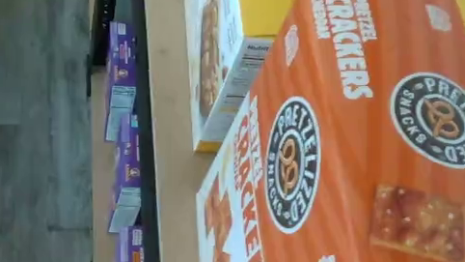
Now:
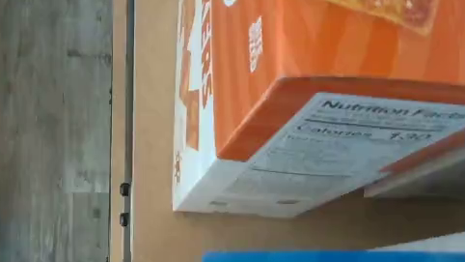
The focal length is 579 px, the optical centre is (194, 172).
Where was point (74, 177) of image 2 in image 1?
out of view
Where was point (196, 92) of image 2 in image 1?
out of view
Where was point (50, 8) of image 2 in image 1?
[31, 187]
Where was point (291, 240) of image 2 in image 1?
out of view
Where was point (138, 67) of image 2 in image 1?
[165, 261]
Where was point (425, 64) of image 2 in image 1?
out of view
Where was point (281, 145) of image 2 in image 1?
out of view
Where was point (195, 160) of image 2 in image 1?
out of view
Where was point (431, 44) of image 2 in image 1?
out of view
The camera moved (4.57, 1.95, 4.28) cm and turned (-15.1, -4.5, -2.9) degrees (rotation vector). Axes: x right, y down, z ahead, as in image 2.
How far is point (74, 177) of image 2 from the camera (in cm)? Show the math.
Same point in image 1: out of view, so can't triangulate
Depth by eye: about 105.6 cm
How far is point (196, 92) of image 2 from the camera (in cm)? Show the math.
Same point in image 1: out of view, so can't triangulate
Depth by eye: about 25.8 cm
